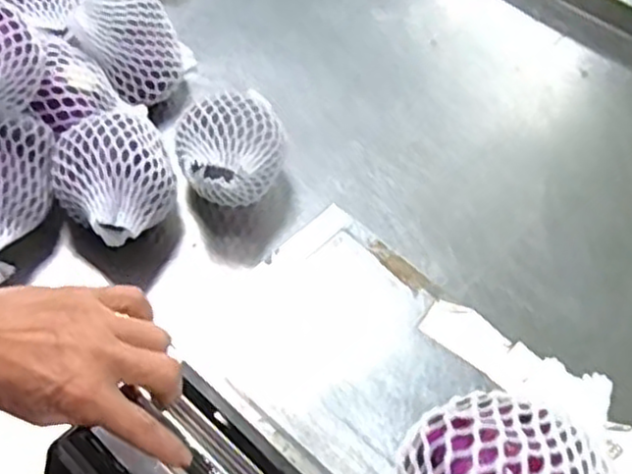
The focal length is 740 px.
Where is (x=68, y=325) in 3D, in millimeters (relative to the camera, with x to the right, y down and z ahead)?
(-133, 47, 379)

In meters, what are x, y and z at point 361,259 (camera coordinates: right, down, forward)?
(0.032, 0.019, 0.549)

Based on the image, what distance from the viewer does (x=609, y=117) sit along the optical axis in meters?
0.943

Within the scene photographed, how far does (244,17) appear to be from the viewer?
0.976m

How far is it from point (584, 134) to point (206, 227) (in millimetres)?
459

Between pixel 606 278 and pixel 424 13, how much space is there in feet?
1.469

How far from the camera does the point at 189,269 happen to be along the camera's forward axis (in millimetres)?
756

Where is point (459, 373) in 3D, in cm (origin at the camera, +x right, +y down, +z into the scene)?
(9.5, 9.4, 49.9)

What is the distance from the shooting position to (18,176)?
701 millimetres

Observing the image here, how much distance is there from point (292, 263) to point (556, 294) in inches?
13.65

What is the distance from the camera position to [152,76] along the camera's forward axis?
0.837m

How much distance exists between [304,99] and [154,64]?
182 mm

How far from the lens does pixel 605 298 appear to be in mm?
771

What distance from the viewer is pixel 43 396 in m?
0.363

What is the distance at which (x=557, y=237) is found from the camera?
2.669 ft

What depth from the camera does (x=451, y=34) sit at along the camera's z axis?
1015 mm

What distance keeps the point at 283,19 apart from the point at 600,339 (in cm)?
54.6
